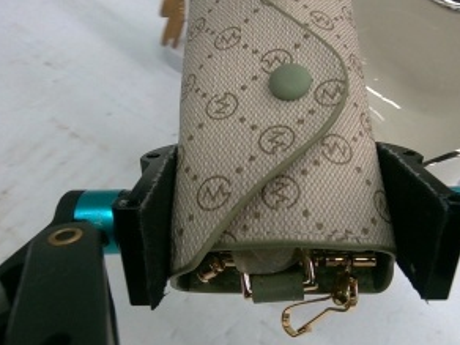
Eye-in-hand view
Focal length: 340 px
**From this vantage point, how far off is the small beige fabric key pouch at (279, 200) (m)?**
0.083 meters

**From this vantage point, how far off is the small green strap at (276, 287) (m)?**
0.085 meters

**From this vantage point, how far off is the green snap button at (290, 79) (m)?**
0.090 meters

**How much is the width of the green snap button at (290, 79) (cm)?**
1.1 centimeters

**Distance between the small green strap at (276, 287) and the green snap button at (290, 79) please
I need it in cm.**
5.4 centimeters

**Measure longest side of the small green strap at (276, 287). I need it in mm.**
12 millimeters

